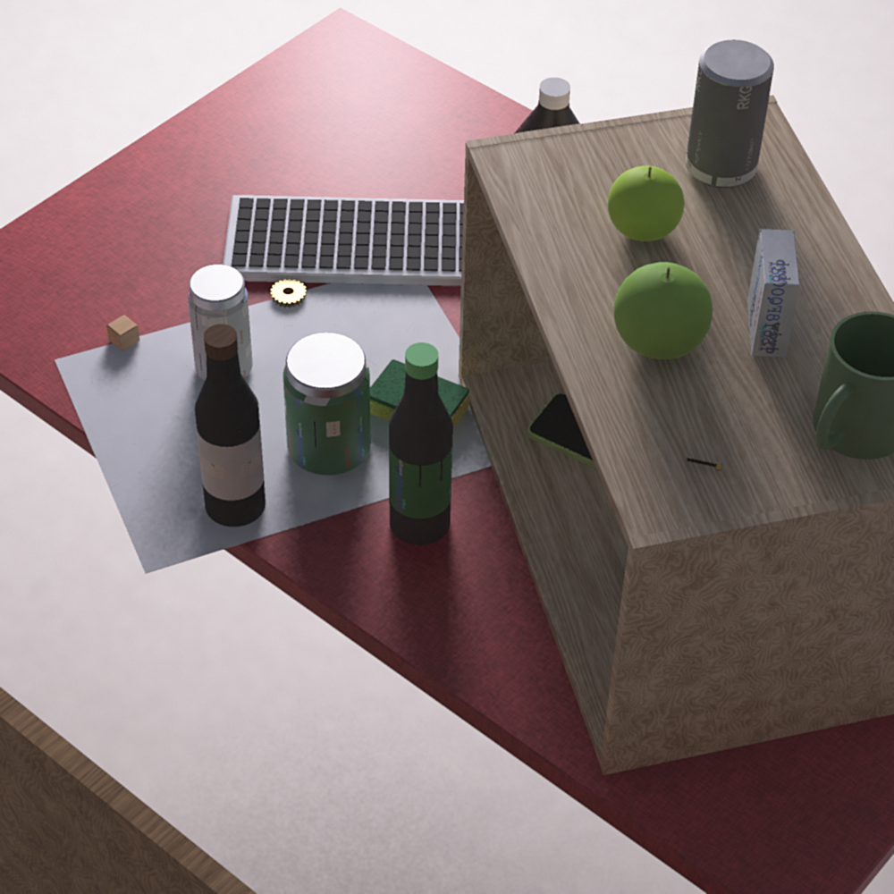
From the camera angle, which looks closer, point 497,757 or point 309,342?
point 309,342

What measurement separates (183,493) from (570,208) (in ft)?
1.596

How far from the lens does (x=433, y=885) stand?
2.622 m

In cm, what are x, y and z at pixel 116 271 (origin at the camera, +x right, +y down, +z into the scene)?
(-36.1, -19.2, 222.8)

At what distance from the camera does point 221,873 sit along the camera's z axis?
1.593 meters

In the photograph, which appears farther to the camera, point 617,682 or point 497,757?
point 497,757

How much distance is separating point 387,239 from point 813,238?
58.8cm

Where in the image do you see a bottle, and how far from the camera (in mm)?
(420,453), 1876 mm

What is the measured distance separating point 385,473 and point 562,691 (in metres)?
0.312

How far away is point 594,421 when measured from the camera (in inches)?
65.29

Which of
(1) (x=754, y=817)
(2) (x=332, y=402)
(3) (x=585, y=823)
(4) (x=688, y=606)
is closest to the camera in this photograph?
(4) (x=688, y=606)

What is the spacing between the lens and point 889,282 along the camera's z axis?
3410 millimetres

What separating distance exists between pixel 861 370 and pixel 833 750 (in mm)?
368

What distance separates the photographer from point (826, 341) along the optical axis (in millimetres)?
1726

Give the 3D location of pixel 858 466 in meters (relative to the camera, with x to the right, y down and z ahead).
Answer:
(0.329, 0.015, 1.630)

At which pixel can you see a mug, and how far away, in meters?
[856, 395], 1.588 meters

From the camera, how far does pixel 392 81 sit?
2.464 meters

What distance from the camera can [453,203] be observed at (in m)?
2.289

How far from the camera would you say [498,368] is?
6.951 ft
